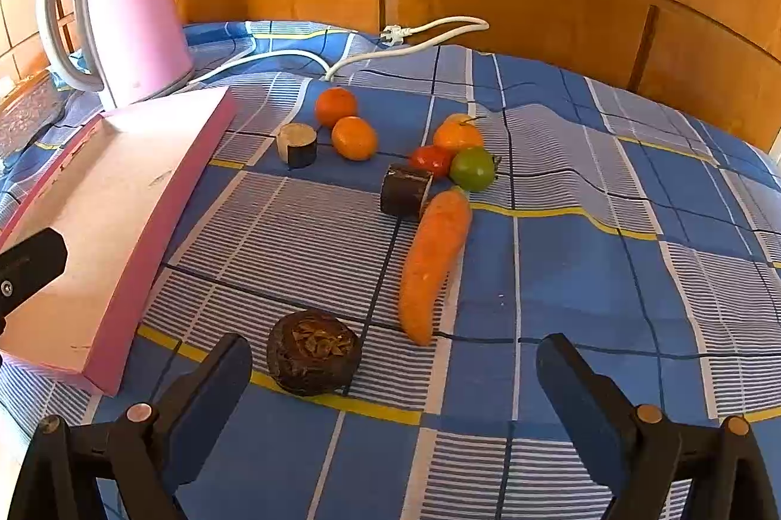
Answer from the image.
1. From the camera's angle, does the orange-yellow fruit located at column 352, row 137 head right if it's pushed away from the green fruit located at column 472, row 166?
No.
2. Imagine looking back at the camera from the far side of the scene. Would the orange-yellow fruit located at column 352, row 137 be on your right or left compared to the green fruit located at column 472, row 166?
Right.
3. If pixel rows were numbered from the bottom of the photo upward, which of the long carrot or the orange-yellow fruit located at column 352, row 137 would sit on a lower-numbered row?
The long carrot.
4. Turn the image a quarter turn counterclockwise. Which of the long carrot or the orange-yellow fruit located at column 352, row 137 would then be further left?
The orange-yellow fruit.
